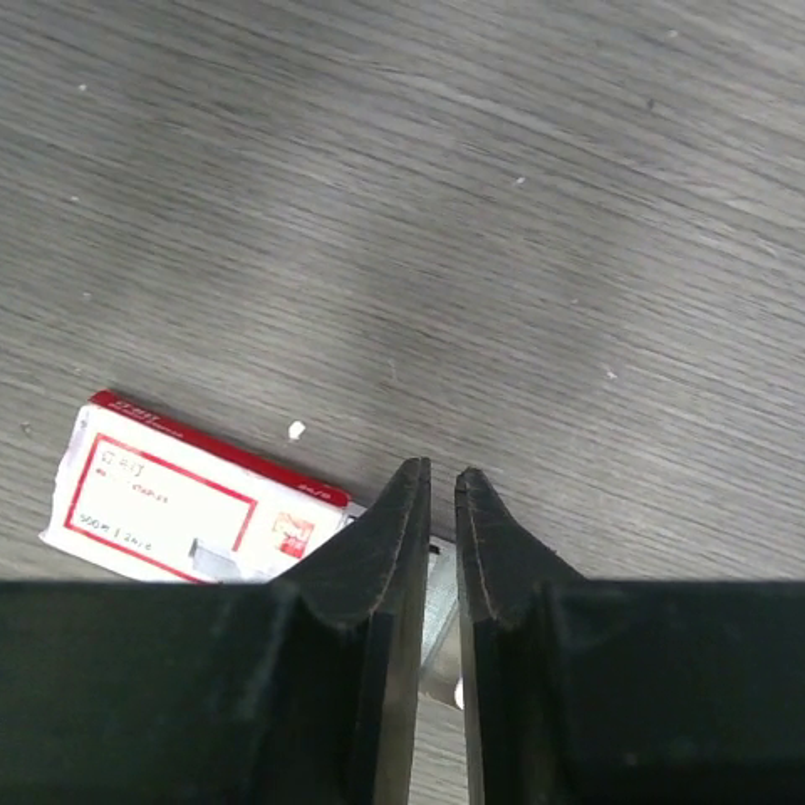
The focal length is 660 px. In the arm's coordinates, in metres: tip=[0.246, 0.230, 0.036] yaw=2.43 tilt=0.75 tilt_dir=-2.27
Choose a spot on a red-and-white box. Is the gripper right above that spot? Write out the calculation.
Red-and-white box: at (160, 502)
Where the gripper would land: (442, 460)
Offset right in the picture ~ -0.069 m
Offset up in the picture ~ -0.008 m
Picture right, in the arm's axes = (cos(yaw), sin(yaw)) = (cos(2.43), sin(2.43)) = (-0.757, 0.653)
Picture up, in the arm's axes = (-sin(yaw), cos(yaw)) = (-0.653, -0.757)
Move = offset right * picture right + offset up * picture up = -0.069 * (-0.757, 0.653) + (-0.008) * (-0.653, -0.757) = (0.057, -0.039) m
New position = tip + move = (0.246, 0.230) + (0.057, -0.039) = (0.303, 0.191) m
Length of the move = sqrt(0.057**2 + (-0.039)**2) = 0.069 m
Lined up (within 0.02 m)? 0.069 >= 0.02, so no
